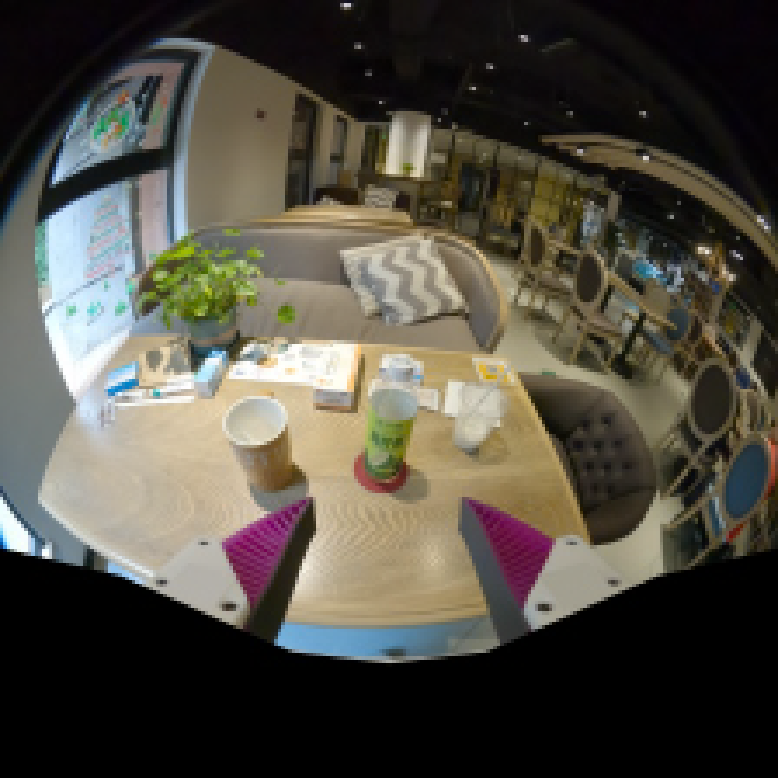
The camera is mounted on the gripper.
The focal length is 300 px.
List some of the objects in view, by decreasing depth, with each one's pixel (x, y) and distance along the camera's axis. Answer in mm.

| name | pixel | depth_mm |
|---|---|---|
| wooden chair | [536, 276] | 2582 |
| wooden chair | [592, 276] | 1884 |
| gray sofa | [303, 293] | 1411 |
| gray chevron pillow | [411, 283] | 1303 |
| gray tufted armchair | [613, 474] | 707 |
| blue and white box | [213, 366] | 569 |
| white and orange box | [335, 387] | 557 |
| green potted plant | [192, 283] | 522 |
| clear plastic cup | [484, 404] | 502 |
| red round coaster | [362, 477] | 476 |
| brown paper cup | [255, 428] | 417 |
| green cup | [394, 408] | 369 |

